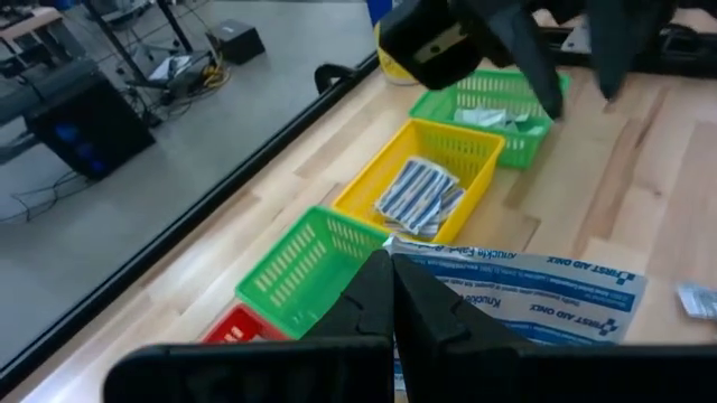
Q1. What depth would a depth sensor at the camera report for pixel (93, 128)?
A1. About 228.6 cm

Q2. What depth would a depth sensor at the camera report for pixel (691, 48)?
A2. About 43.7 cm

Q3. What depth would a depth sensor at the camera report for pixel (152, 256)?
A3. About 44.0 cm

